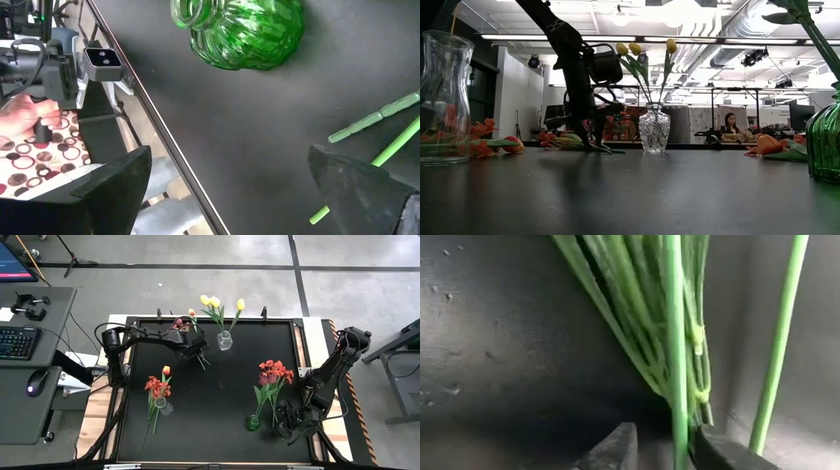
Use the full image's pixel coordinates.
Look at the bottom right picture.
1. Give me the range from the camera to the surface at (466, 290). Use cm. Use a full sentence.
Along the camera's viewing axis, the surface at (466, 290) is 8.6 centimetres out.
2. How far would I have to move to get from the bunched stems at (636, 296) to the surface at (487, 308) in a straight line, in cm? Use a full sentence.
The estimated distance from the surface at (487, 308) to the bunched stems at (636, 296) is 3.8 centimetres.
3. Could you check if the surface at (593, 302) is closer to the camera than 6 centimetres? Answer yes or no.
no
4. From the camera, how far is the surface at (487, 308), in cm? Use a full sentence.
Looking through the camera, the surface at (487, 308) is about 8.8 centimetres away.
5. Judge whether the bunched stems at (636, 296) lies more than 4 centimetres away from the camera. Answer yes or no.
yes
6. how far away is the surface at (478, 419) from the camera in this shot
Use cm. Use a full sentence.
The camera is separated from the surface at (478, 419) by 9.0 centimetres.
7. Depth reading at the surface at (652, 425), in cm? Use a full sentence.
From the lens, the surface at (652, 425) is about 10.0 centimetres away.
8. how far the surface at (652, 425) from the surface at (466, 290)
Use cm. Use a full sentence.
The actual distance between the surface at (652, 425) and the surface at (466, 290) is close to 6.1 centimetres.
